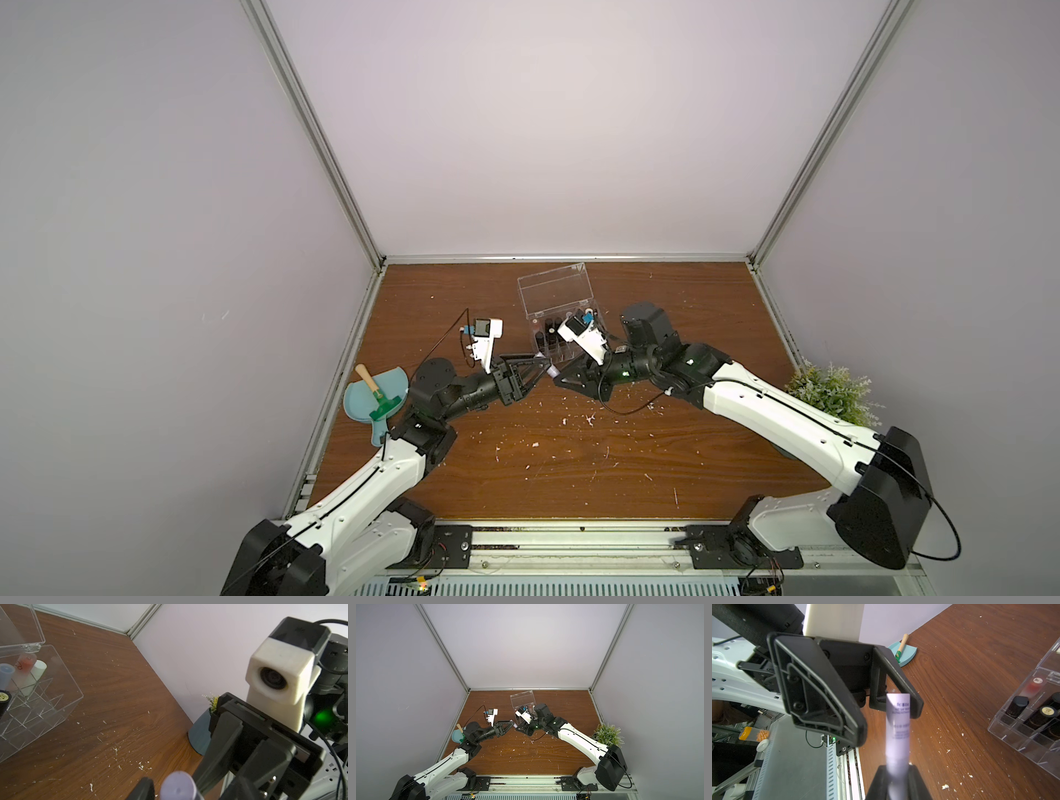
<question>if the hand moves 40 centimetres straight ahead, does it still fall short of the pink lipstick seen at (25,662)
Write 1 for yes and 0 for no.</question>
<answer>0</answer>
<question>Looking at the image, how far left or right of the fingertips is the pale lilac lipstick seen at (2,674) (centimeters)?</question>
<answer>25.0 centimetres left or so.</answer>
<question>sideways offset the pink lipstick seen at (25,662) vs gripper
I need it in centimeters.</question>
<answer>My estimate is 24.2 centimetres left.</answer>
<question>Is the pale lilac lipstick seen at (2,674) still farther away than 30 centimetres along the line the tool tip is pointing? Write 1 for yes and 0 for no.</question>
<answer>0</answer>
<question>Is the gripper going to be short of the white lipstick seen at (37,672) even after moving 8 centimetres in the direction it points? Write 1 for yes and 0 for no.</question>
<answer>1</answer>
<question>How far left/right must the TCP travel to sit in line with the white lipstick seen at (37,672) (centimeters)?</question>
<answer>My estimate is 24.6 centimetres left.</answer>
